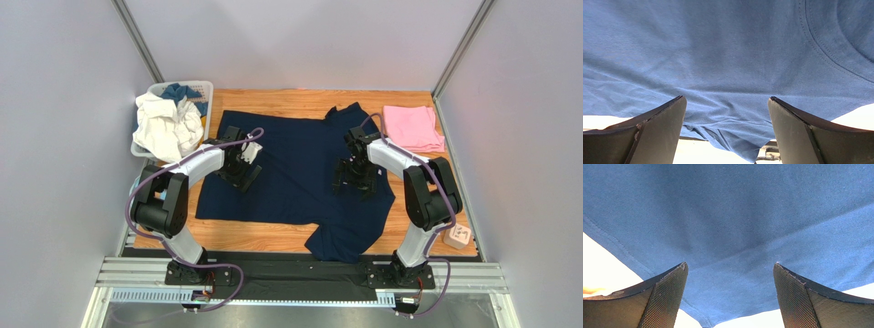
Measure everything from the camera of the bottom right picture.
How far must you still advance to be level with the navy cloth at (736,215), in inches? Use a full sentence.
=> Along the tool axis, the navy cloth at (736,215) sits beyond the tool tip by 1.2 in.
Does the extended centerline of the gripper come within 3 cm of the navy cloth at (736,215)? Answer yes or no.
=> no
